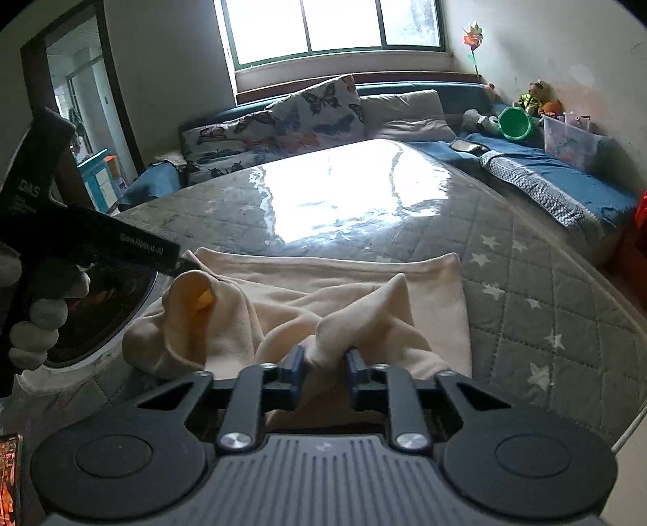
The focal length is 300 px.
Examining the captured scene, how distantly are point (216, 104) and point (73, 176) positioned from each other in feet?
4.74

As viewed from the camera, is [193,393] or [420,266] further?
[420,266]

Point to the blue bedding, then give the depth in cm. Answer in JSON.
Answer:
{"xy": [566, 178], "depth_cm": 107.0}

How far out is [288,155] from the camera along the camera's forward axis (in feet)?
5.38

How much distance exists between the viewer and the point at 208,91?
64.32 inches

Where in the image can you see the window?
[332, 28]

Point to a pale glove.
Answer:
(41, 319)

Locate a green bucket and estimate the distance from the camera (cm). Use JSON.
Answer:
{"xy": [516, 123], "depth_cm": 148.5}

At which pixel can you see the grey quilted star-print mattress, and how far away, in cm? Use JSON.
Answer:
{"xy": [525, 251], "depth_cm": 27.4}

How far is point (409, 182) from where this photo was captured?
1.433 ft

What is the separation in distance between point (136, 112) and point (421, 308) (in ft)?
7.44

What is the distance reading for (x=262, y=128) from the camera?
1634 millimetres

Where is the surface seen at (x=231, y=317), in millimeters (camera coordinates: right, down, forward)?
(-64, 26, 203)

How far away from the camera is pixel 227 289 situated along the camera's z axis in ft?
0.68

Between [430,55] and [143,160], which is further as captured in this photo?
[430,55]

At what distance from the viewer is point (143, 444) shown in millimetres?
50

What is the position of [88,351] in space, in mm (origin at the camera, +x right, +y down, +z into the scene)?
(-266, 80, 258)

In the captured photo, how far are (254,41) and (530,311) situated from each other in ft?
9.50

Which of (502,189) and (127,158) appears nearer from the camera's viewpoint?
(502,189)

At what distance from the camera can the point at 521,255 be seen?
0.27m

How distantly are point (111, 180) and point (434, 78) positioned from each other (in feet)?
11.78

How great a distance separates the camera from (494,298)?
23.4 centimetres
